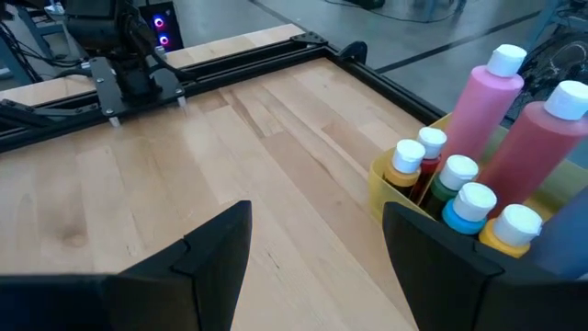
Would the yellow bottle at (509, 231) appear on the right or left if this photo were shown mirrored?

Left.

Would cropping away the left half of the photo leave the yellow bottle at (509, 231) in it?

Yes.

